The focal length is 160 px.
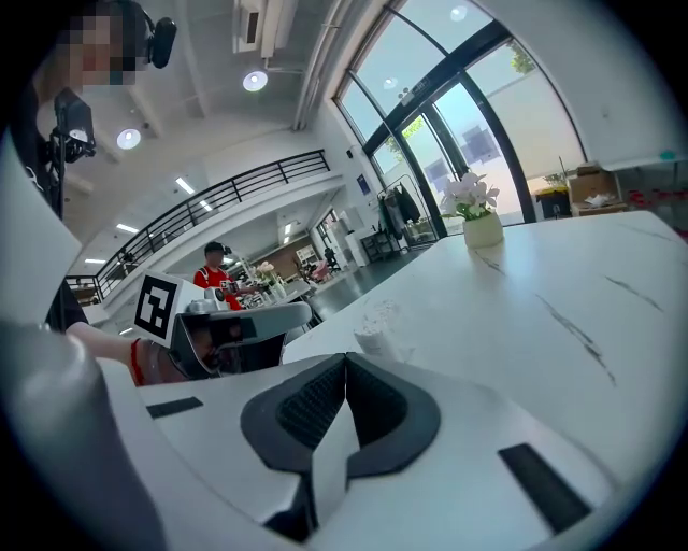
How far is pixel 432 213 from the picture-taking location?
275.6 cm

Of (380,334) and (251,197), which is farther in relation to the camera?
(251,197)

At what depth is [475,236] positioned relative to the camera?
362 mm

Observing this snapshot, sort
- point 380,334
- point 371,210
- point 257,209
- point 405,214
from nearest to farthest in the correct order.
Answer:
point 380,334
point 405,214
point 257,209
point 371,210

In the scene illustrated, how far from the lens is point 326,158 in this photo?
4.251 meters

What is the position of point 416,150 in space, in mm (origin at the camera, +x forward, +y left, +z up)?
(2391, -1264, 2234)

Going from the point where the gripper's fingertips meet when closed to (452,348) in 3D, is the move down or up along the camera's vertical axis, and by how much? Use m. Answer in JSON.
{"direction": "down", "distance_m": 0.039}

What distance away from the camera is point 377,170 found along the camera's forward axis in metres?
3.375

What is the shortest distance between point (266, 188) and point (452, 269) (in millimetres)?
4563

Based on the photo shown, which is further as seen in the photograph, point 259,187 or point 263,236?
point 263,236

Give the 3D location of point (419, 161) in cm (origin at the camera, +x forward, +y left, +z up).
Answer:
(248.2, -133.7, 204.1)

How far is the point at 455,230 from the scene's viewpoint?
2613 millimetres

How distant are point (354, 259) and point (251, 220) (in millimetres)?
3090

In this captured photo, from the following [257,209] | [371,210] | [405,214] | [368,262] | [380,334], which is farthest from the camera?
[368,262]

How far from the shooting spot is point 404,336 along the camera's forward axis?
233 millimetres

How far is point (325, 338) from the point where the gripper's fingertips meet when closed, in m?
0.251

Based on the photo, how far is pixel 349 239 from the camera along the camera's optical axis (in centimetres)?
450.5

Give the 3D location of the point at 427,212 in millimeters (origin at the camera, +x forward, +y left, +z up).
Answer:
(2822, -1546, 1170)

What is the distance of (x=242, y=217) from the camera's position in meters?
3.227

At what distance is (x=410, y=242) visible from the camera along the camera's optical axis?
3.678 m

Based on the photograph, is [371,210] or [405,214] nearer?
[405,214]

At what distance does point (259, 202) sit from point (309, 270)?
2764 mm

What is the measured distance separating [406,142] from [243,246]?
529.5cm

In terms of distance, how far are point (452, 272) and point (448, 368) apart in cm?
25.4

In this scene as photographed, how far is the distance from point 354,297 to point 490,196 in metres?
2.548

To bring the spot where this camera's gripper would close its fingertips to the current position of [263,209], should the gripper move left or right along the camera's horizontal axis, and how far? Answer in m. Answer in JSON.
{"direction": "left", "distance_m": 1.924}

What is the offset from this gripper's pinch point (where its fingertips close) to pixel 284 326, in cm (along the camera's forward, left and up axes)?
(4.7, 5.6, 0.0)
